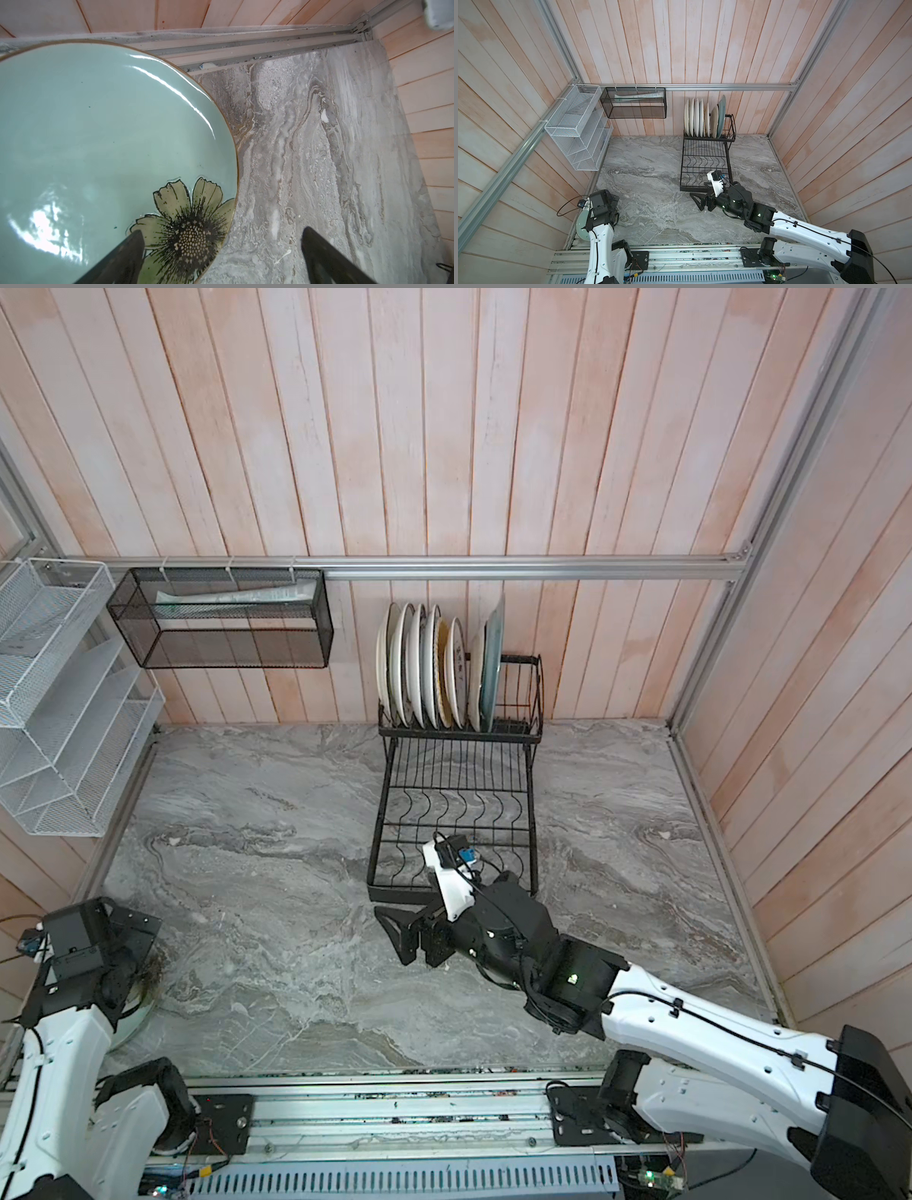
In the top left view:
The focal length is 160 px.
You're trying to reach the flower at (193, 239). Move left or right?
left
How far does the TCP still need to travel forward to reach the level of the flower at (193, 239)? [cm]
3.3 centimetres
